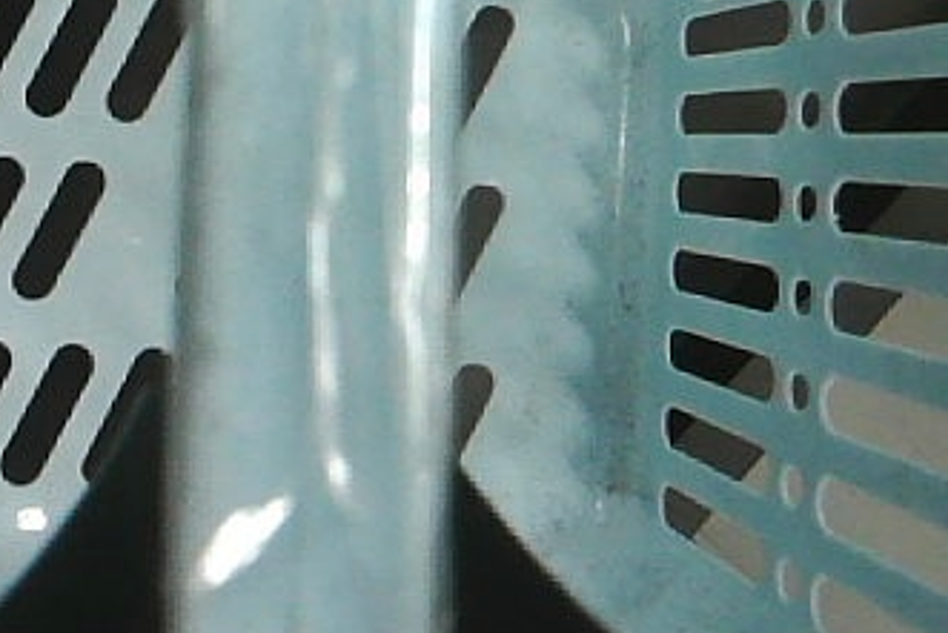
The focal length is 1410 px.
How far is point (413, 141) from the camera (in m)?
0.08
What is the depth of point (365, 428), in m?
0.07
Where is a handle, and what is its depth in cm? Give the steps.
Position in the image: (310, 468)
Opposite edges: (189, 179), (447, 186)
Size in the image = sqrt((447 - 189)^2 + (186 - 179)^2) = 258 px
Real size ≈ 1.4 cm
Depth = focal length * real size / size in the image = 1410 * 1.4 / 258 = 7.7 cm
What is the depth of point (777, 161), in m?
0.25
